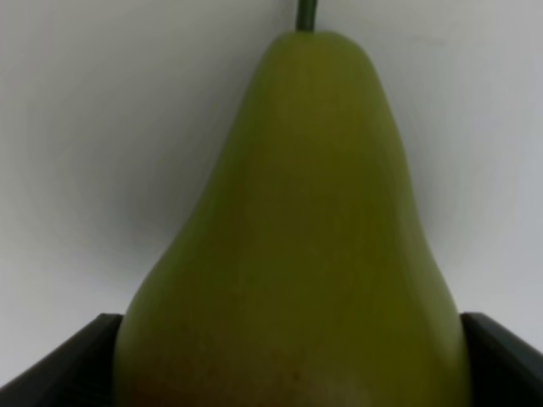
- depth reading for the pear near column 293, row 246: 86 mm
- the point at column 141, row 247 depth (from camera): 146 mm
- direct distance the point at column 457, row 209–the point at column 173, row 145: 76 mm
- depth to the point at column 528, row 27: 114 mm
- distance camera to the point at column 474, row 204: 137 mm
